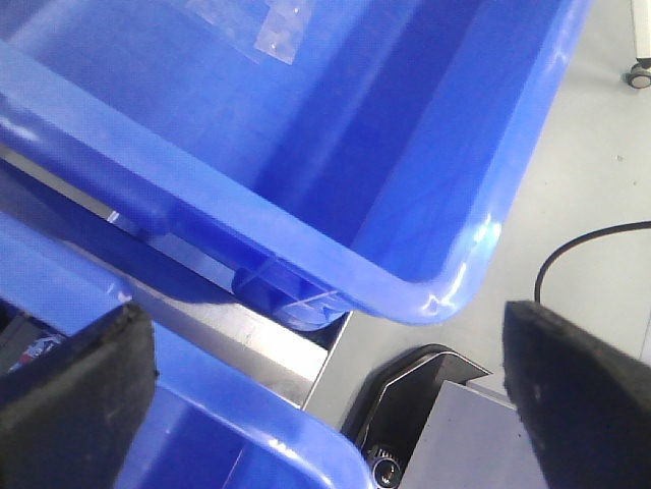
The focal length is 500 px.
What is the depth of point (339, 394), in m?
0.918
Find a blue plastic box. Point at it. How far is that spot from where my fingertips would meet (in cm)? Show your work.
Where the fingertips would meet: pixel (324, 366), depth ~ 11.6 cm
Blue plastic box: pixel (336, 148), depth ~ 34.7 cm
Forward = object depth - fingertip depth = 34.7 - 11.6 = 23.1 cm
Right of the fingertips ~ 0.7 cm
Down from the fingertips ~ -8.5 cm
Straight-line distance = sqrt(forward**2 + right**2 + down**2) = sqrt(23.1**2 + 0.7**2 + (-8.5)**2) = 24.6 cm
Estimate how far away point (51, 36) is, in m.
0.304
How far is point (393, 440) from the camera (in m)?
0.833
